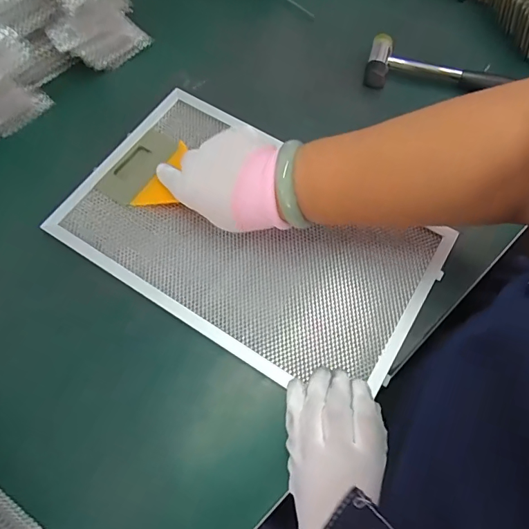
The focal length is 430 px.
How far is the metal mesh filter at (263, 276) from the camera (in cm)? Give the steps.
Endpoints: (88, 173), (407, 337)
Physical size ≈ 34.1 cm
Apparent size = sqrt((407 - 88)^2 + (337 - 173)^2) = 359 px
Distance from the camera = focal length * physical size / apparent size = 430 * 34.1 / 359 = 40.8 cm
